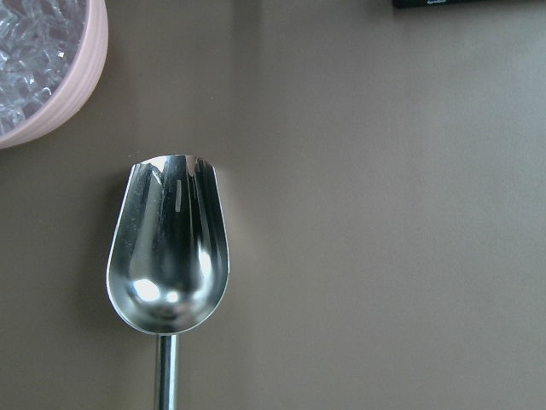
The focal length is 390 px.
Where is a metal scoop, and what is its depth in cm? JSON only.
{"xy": [167, 271], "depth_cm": 33.1}
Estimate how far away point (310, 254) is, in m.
0.35
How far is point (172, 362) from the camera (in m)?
0.31
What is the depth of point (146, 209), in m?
0.33
